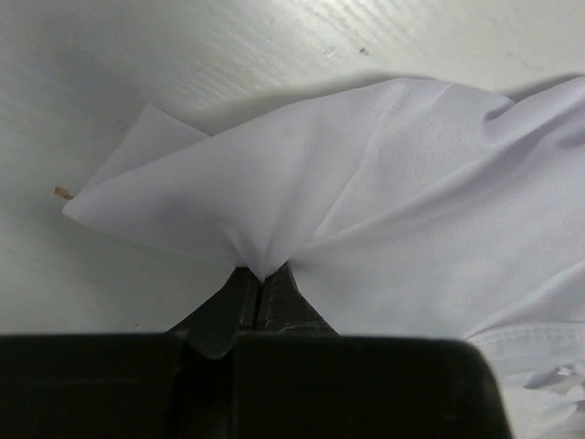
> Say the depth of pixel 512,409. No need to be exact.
I'd say 24 centimeters.
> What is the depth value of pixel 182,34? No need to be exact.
11 centimeters.
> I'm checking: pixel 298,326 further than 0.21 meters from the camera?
nope
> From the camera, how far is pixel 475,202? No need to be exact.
The depth is 15 centimeters.
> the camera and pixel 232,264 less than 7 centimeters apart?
nope
